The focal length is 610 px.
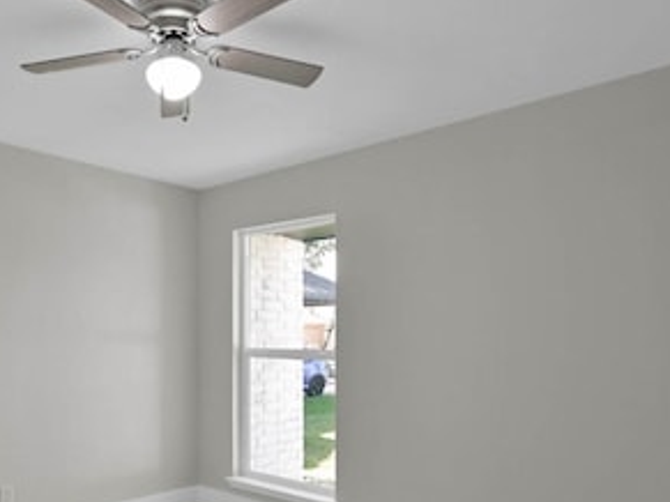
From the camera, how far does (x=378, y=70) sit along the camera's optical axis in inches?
114

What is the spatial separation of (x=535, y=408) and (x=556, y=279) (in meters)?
0.64

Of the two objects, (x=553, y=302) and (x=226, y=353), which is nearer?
(x=553, y=302)

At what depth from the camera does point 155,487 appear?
4.17 meters

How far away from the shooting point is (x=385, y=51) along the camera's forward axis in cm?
271

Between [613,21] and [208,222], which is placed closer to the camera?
[613,21]

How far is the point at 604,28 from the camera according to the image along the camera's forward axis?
268cm

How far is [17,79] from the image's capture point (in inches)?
106

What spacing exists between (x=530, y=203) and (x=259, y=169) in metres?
1.80

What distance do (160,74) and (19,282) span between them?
2.05 metres

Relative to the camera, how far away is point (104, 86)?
2807 millimetres

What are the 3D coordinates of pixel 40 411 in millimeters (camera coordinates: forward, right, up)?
(3488, -1854, -998)

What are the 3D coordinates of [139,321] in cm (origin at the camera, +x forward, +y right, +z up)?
(425, -143, -51)

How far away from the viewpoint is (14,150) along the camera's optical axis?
3.57 meters

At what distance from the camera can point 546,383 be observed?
3194mm

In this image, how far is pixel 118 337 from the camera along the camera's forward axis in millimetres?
4075

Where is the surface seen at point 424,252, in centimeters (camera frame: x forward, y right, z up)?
(366, 46, -3)

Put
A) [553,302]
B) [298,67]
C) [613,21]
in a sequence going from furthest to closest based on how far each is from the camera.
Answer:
[553,302] → [613,21] → [298,67]

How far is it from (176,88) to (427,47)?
1.06 meters

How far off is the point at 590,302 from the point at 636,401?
48 centimetres

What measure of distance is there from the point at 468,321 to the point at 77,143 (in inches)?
97.1

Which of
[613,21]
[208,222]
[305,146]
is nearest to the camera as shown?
[613,21]

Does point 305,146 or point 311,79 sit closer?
point 311,79
